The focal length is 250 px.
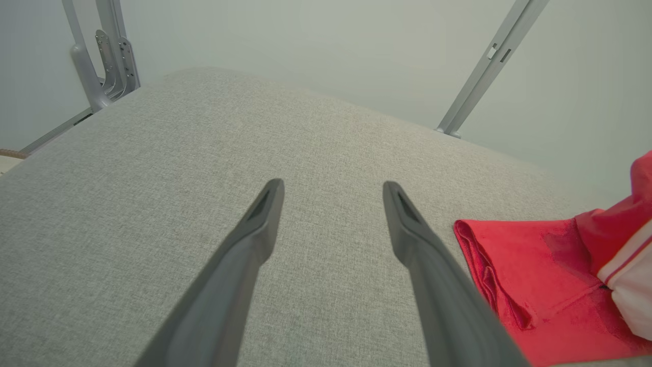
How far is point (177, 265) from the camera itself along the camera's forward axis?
0.18 metres

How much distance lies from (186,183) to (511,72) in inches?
29.86

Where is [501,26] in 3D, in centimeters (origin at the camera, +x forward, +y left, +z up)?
(54.5, -39.9, 33.7)

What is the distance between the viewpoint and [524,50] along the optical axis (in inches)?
22.67

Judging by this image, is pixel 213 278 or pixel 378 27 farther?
pixel 378 27

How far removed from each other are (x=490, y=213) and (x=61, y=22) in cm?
84.4

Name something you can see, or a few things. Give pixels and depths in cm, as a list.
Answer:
- garment (530,290): 22.9 cm

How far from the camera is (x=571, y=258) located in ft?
0.89

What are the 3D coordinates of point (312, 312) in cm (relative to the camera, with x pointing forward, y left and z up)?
(17.9, 0.9, -9.9)

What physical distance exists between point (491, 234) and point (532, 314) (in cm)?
8.0

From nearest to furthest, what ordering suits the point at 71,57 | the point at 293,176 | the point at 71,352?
the point at 71,352 < the point at 293,176 < the point at 71,57

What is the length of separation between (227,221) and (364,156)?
18.3 cm

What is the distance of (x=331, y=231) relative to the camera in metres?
0.23

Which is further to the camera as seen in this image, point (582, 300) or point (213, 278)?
point (582, 300)

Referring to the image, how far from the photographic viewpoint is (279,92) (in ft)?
1.28

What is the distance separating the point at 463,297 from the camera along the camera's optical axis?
6.1cm

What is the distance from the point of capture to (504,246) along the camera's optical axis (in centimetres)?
26.0

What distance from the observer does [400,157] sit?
33.8 centimetres
